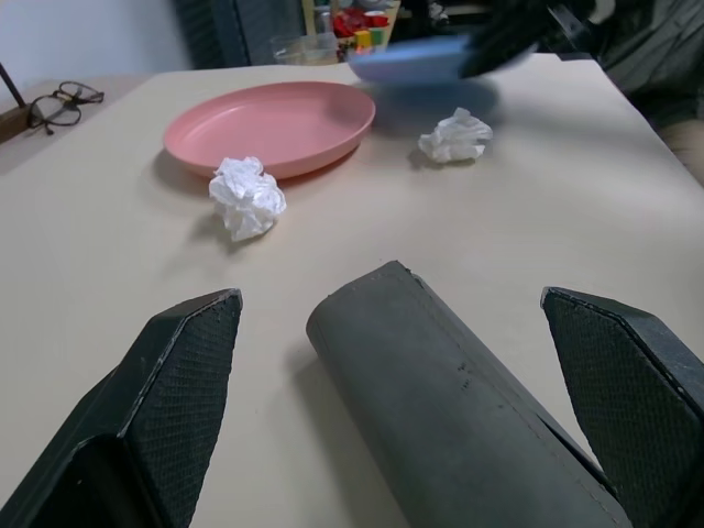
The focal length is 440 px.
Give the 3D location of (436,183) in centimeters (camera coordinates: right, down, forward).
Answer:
(6.5, -6.2, 32.7)

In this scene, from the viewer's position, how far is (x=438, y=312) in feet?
0.588

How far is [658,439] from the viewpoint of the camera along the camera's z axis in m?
0.064

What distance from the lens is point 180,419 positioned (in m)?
0.069

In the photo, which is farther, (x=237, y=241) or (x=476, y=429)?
(x=237, y=241)

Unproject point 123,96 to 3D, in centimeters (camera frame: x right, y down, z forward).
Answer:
(-30.5, -22.9, 58.1)

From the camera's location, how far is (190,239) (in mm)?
300

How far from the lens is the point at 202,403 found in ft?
0.254

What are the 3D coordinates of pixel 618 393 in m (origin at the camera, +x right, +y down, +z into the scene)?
(0.046, 0.022, 0.073)

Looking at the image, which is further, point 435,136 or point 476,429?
point 435,136

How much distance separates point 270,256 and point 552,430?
0.191 meters

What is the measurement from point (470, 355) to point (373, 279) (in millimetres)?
57

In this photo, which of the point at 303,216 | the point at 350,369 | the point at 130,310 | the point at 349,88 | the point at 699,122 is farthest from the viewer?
the point at 699,122

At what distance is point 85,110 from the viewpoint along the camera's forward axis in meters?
0.551

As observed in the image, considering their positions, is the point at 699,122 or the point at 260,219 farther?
the point at 699,122

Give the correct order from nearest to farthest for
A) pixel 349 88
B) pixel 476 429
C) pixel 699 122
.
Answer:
1. pixel 476 429
2. pixel 349 88
3. pixel 699 122

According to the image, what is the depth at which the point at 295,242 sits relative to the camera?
11.29 inches

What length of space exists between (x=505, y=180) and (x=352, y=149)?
125mm

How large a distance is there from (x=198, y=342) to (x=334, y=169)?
298mm

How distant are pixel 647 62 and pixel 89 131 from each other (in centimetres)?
100.3

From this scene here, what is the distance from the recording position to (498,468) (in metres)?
0.127

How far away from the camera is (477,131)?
346mm
